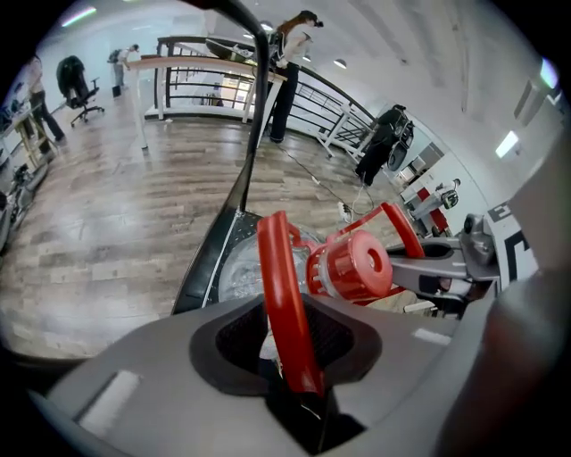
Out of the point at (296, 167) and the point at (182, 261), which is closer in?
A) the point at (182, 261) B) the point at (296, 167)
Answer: A) the point at (182, 261)
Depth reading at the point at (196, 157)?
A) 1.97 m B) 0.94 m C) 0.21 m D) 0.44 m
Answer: B) 0.94 m
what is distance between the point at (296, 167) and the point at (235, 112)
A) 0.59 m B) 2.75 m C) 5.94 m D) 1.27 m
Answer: D) 1.27 m
